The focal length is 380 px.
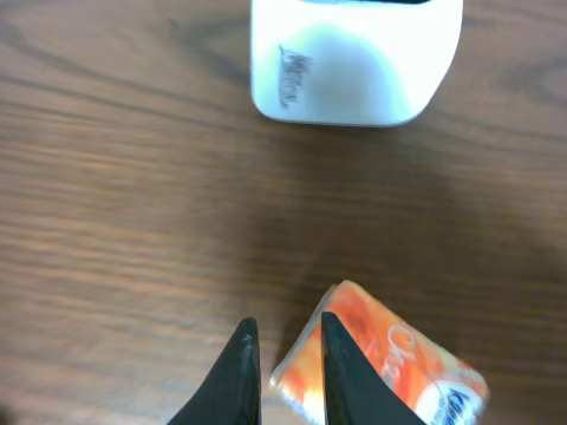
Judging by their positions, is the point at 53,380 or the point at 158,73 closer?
the point at 53,380

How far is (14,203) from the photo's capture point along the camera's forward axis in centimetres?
18.6

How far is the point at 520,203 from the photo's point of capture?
20.4 centimetres

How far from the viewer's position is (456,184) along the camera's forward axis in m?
0.205

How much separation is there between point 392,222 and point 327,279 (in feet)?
0.148

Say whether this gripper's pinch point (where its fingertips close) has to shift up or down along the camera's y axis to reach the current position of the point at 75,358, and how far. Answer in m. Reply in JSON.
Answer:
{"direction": "down", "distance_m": 0.030}

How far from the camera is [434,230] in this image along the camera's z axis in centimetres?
19.7

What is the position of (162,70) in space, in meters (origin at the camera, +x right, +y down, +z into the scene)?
(-0.067, -0.079, 0.212)

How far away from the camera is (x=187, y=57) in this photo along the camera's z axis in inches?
8.49

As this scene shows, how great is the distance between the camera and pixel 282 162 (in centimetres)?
20.2

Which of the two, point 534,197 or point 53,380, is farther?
point 534,197

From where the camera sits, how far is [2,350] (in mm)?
167

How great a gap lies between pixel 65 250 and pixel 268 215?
0.099 m

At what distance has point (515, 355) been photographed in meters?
0.182

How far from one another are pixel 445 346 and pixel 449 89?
142 millimetres

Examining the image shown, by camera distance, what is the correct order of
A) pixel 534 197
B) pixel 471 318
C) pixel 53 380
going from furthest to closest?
pixel 534 197
pixel 471 318
pixel 53 380

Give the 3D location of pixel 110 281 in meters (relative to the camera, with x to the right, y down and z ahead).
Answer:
(-0.081, 0.032, 0.179)

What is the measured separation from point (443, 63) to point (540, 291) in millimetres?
123

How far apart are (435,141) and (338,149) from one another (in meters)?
0.055

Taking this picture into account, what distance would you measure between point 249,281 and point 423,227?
9.2 cm

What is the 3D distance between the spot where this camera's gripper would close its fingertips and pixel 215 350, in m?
0.089

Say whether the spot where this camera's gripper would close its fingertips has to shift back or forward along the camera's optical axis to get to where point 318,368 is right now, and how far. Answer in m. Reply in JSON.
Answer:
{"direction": "forward", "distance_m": 0.041}

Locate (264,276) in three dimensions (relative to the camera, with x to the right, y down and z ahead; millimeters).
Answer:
(-9, 31, 184)

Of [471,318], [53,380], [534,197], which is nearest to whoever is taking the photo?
[53,380]

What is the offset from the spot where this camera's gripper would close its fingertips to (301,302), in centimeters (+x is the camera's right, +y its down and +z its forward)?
(0.9, 0.8, 8.7)

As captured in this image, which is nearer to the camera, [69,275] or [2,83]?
[69,275]

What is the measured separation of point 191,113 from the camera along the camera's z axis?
0.675 feet
